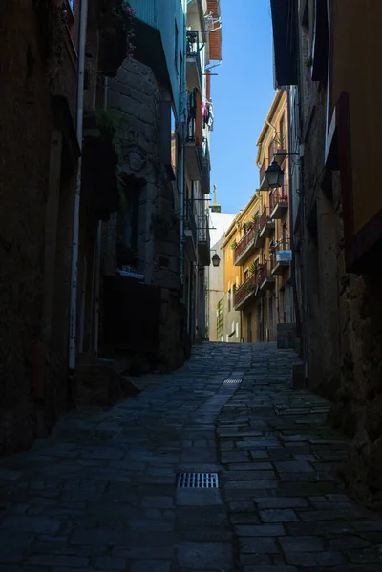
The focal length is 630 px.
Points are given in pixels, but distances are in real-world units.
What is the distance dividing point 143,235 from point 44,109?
7.19 m

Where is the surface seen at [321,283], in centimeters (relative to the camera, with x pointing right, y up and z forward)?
(181, 3, 868)

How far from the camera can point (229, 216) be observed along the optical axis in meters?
53.2

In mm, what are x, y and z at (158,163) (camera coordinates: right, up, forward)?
(-731, 2723, 13875)

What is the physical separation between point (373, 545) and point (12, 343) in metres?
3.12

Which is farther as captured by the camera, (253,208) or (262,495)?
(253,208)

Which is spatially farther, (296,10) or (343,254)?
(296,10)

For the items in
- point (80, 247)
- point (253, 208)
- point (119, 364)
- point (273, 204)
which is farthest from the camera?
point (253, 208)

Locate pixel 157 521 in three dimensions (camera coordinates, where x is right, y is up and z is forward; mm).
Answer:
(-207, -1443, 3816)

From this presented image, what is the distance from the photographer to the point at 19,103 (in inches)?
208

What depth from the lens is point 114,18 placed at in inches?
397

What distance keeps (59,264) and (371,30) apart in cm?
453

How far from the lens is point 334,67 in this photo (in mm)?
5418

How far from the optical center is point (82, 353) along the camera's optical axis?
324 inches

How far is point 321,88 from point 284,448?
15.4 ft

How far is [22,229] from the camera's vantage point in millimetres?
5395

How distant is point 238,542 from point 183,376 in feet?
28.8

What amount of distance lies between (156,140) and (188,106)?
5772 mm

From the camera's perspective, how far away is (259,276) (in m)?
31.6

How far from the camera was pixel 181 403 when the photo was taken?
330 inches

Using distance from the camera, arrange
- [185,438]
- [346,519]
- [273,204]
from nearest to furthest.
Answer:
[346,519], [185,438], [273,204]

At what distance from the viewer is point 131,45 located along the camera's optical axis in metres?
12.9

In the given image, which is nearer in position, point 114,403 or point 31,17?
point 31,17
